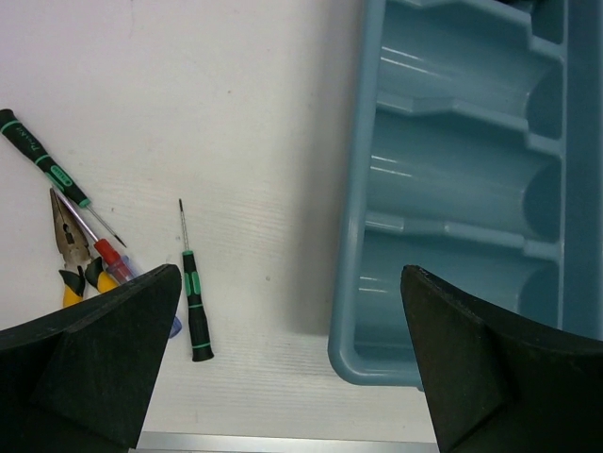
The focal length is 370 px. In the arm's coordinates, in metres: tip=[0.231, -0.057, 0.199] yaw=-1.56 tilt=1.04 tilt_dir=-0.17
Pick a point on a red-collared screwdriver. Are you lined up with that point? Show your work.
Red-collared screwdriver: pixel (109, 257)
Where the gripper would land, going straight down: (236, 277)
Error right in the image ≈ -0.107 m
Error up in the image ≈ 0.017 m
Image right, in the arm's axes = (cos(yaw), sin(yaw)) = (cos(-1.56), sin(-1.56)) = (0.011, -1.000)
Image up, in the arm's axes = (-sin(yaw), cos(yaw)) = (1.000, 0.011)
Move = error right × image right + error up × image up = -0.107 × (0.011, -1.000) + 0.017 × (1.000, 0.011) = (0.016, 0.107) m
Goal = tip + move = (0.231, -0.057) + (0.016, 0.107) = (0.247, 0.050) m
Distance to move = √(0.016² + 0.107²) = 0.108 m
Lined up (within 0.02 m)? 0.108 ≥ 0.02, so no
